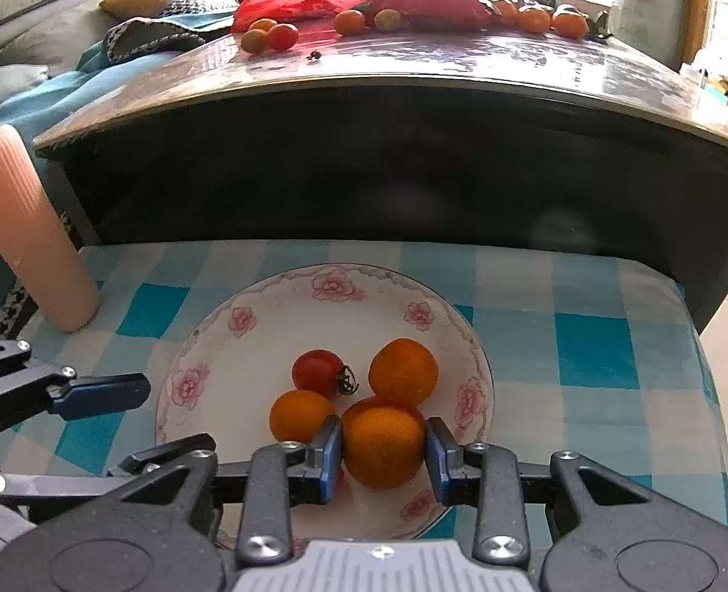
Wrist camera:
Depth estimate for the blue-and-white checked cloth at pixel x=587, y=346, please.
9.1 inches.

Could you estimate how far the dark table at pixel x=412, y=171 is from the camera?
10.2 inches.

Find the real distance, not the image one, between the blue-and-white checked cloth at pixel x=587, y=346 and the spot at x=339, y=252.
7.5 inches.

Can you tell how far the spot at x=117, y=512 is from the camera?
2.2 inches.

Give the 3D distance separating the round tomato at pixel x=317, y=370 and the white plate at pixel x=249, y=329.
2.7 inches.

what is the distance from camera to the round tomato at pixel x=317, y=370 minus the distance to the spot at x=553, y=479
5.3 inches.

